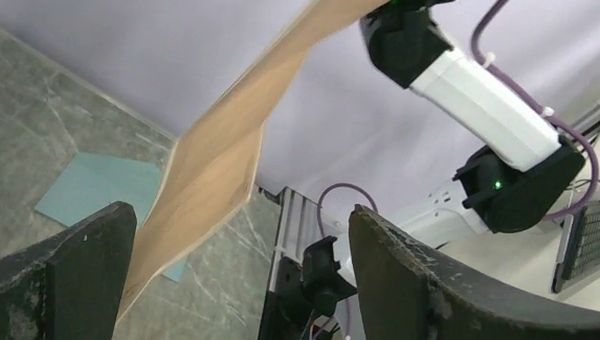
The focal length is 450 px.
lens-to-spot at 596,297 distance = 1388 millimeters
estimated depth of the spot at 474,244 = 1230 millimeters
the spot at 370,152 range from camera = 892 millimeters
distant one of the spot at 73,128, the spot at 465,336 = the spot at 73,128
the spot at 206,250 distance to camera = 712 millimeters
